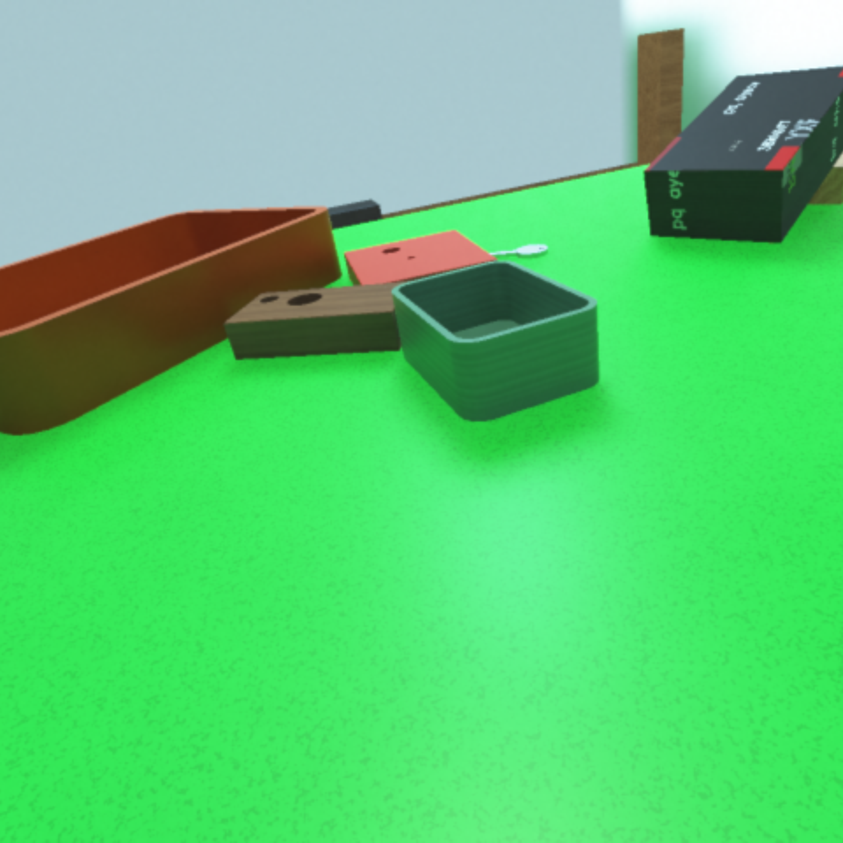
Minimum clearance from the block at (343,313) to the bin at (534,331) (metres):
0.005
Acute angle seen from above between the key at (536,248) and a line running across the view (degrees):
21
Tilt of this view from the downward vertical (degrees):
62
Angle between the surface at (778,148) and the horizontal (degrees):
14
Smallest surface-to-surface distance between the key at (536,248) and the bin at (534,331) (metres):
0.119
